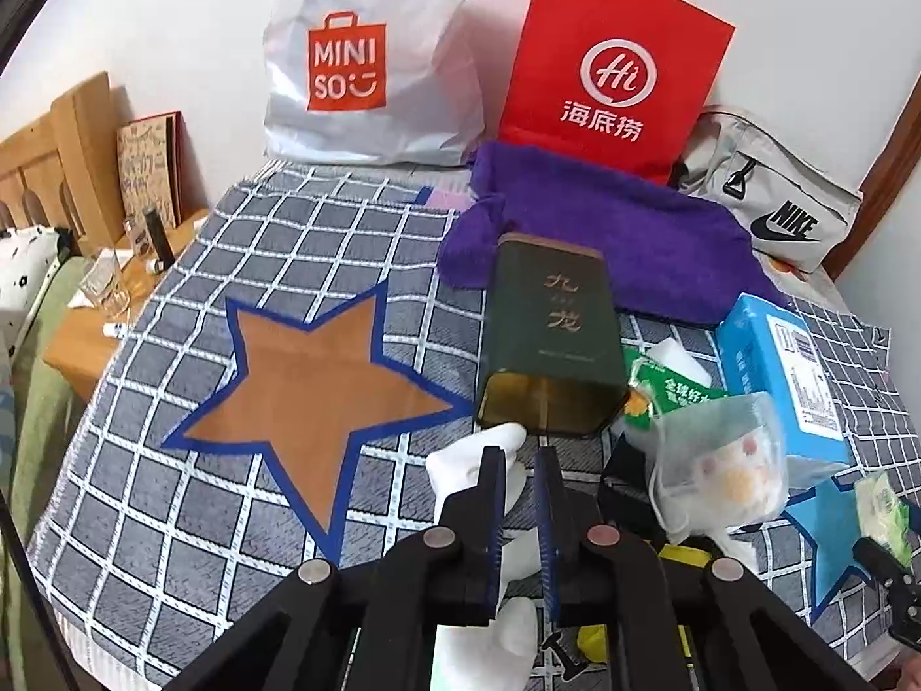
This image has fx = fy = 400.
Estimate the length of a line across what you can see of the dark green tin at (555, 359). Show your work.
Real span ~ 13.1 cm
Edges: (548, 435), (568, 244)
Span in pixels = sqrt((568 - 548)**2 + (435 - 244)**2) = 192 px
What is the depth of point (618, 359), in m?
0.22
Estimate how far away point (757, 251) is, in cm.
52.0
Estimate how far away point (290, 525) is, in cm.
17.7
